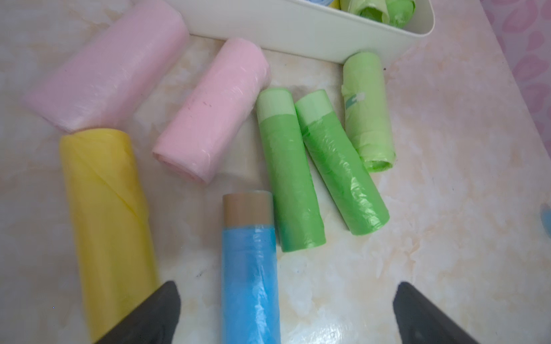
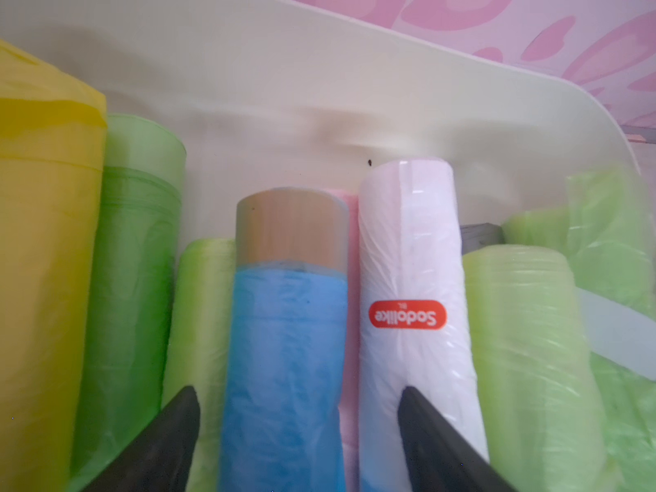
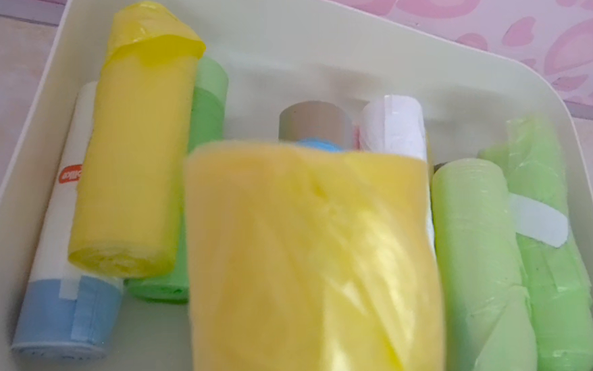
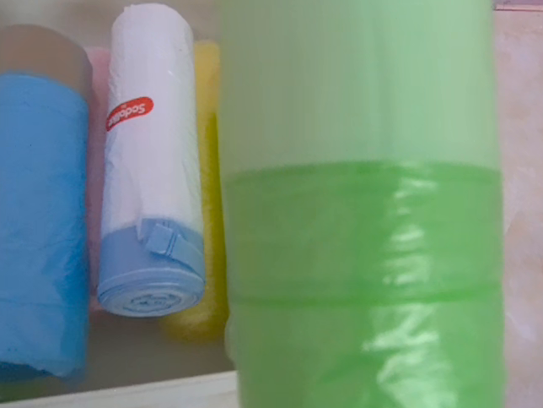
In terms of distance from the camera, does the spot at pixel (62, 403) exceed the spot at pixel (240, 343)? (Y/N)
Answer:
Y
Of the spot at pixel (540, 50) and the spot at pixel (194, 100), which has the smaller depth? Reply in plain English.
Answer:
Looks like the spot at pixel (194, 100).
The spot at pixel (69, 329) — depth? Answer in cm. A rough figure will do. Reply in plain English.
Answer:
Close to 25 cm.
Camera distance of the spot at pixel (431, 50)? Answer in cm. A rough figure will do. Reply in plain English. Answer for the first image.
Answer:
Its depth is about 39 cm.
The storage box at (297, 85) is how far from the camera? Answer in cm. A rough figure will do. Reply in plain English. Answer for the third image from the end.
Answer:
I'd say 16 cm.
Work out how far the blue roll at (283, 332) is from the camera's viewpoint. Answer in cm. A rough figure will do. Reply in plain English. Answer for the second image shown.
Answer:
9 cm from the camera.
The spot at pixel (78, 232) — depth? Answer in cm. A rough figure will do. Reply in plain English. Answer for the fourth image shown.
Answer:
Close to 27 cm.
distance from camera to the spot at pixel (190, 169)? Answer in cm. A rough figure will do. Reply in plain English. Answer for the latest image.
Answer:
Estimated at 28 cm.
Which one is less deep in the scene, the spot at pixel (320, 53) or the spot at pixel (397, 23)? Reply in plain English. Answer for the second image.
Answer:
The spot at pixel (320, 53) is the nearer one.
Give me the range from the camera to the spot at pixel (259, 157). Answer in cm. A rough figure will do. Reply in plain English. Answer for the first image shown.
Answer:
Approximately 24 cm.
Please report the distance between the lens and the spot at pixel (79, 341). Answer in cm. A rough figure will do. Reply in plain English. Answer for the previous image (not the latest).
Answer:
21 cm.
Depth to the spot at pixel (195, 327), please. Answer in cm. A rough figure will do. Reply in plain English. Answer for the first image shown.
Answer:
Close to 19 cm.
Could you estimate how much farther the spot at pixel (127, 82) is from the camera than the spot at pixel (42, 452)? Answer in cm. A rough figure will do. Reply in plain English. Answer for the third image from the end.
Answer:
7 cm.
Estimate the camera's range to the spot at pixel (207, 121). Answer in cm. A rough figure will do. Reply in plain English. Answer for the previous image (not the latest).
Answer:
Close to 28 cm.
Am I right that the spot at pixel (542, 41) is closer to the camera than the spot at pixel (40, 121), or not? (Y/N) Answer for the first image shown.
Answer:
N
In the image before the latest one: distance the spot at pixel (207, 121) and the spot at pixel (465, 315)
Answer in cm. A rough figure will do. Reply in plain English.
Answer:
~18 cm
